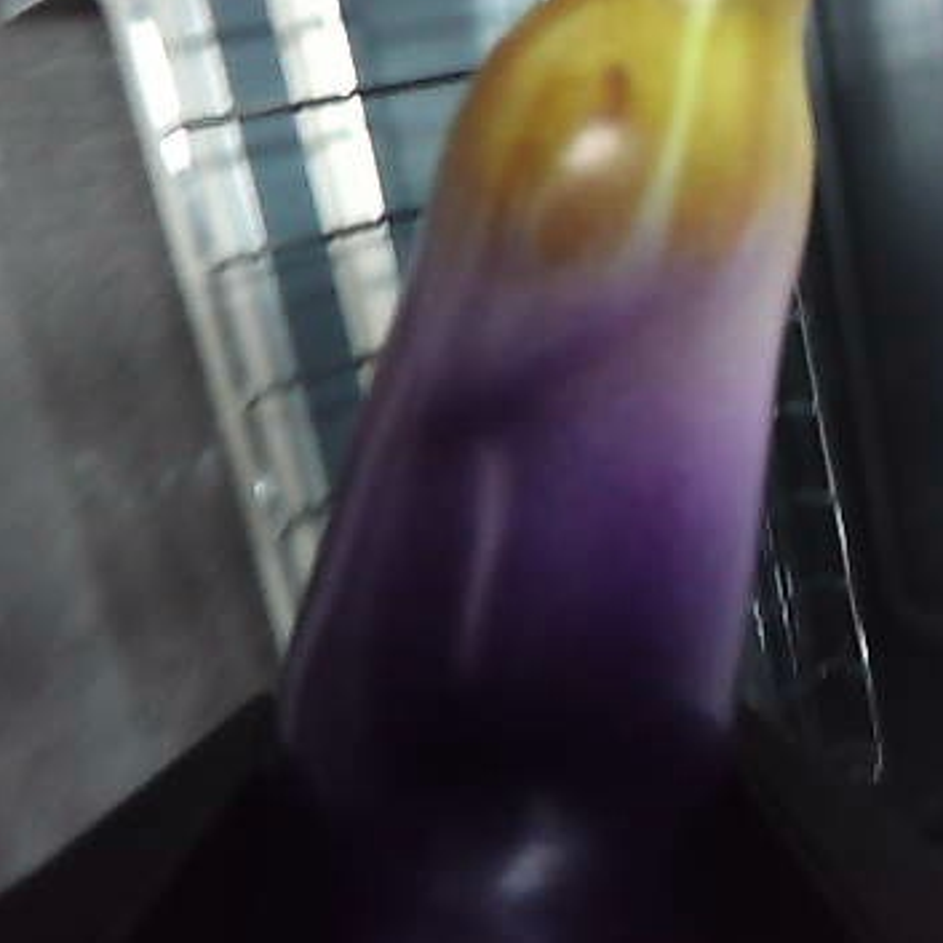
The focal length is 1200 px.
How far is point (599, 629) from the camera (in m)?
0.09
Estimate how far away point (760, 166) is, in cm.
9.0
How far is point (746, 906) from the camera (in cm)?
9.6
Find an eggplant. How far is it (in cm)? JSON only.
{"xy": [522, 629], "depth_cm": 8.6}
